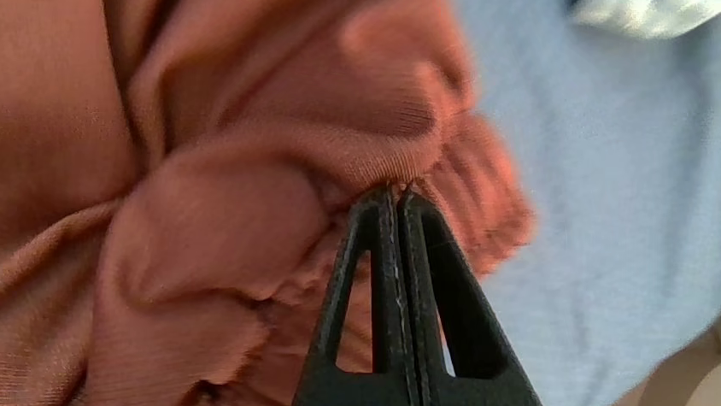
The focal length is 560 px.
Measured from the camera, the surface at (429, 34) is 13 cm away.
